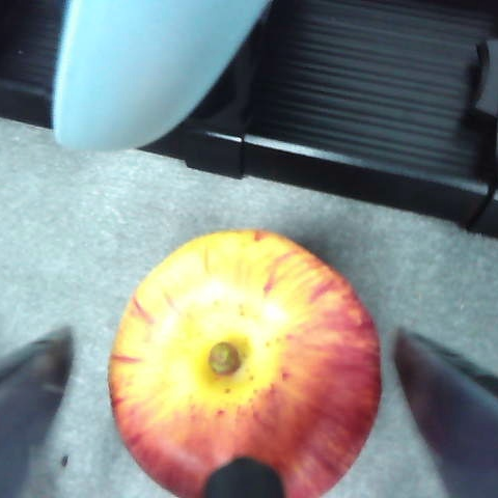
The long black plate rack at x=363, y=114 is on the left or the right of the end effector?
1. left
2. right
2.
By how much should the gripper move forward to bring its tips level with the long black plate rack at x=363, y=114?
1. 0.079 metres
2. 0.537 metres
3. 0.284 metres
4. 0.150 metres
1.
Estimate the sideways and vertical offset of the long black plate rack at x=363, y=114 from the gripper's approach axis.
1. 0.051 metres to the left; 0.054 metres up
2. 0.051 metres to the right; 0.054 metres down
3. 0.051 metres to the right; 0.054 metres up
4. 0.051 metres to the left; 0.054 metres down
3.
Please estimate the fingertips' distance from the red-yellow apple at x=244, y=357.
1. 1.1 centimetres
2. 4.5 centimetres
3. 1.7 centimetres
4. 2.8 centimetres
4.
